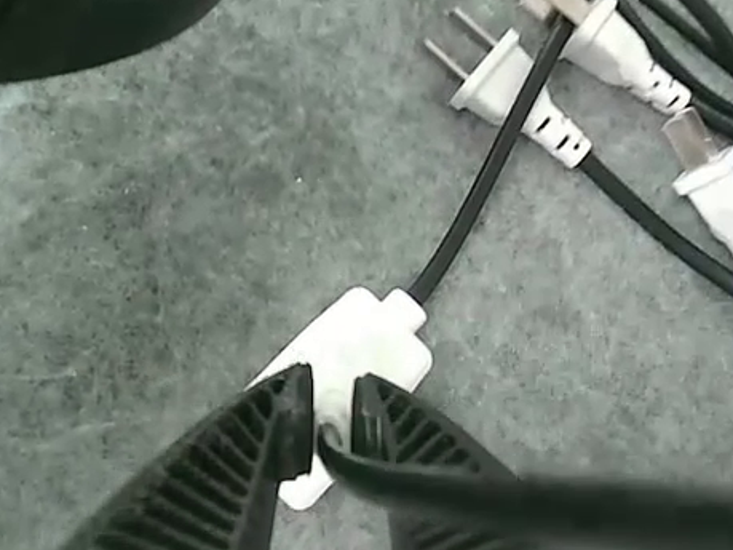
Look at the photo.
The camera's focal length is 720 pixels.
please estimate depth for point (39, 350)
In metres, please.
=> 0.169 m
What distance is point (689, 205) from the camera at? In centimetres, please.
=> 19.4 cm
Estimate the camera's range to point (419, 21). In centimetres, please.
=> 18.8 cm
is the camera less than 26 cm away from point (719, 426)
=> yes
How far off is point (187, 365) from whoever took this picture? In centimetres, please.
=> 17.4 cm
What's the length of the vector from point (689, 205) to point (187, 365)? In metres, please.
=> 0.136 m
